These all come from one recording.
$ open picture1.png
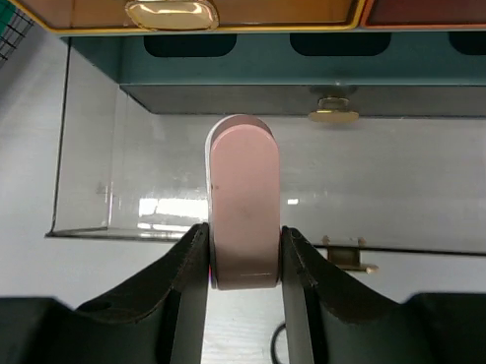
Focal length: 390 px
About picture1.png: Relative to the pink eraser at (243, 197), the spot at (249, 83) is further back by 145 millimetres.
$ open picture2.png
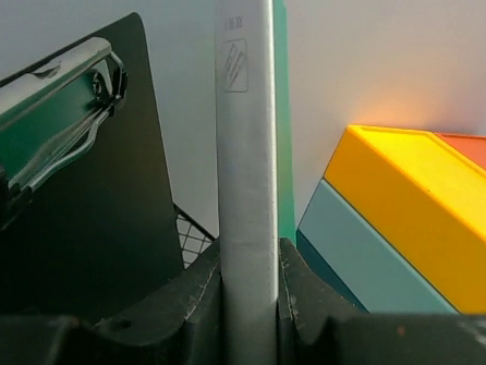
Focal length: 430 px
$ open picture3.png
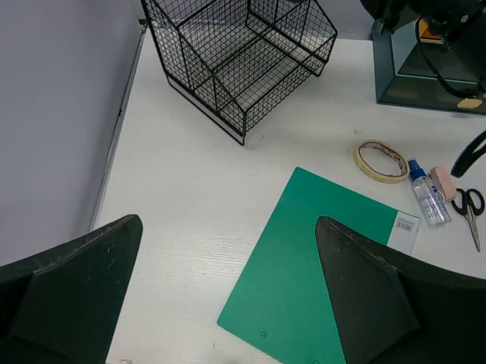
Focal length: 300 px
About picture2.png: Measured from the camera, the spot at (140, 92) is 211 millimetres away.
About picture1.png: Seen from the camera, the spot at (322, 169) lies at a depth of 352 millimetres.
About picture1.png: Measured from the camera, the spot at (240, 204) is 131 millimetres away.
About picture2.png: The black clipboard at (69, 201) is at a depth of 171 millimetres.
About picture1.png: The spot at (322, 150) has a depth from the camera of 353 millimetres.
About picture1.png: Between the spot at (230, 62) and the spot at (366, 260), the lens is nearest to the spot at (230, 62).
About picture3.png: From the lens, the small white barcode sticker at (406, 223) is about 519 millimetres away.
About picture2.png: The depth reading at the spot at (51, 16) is 252 millimetres.
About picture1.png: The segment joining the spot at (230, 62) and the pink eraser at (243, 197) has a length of 173 millimetres.
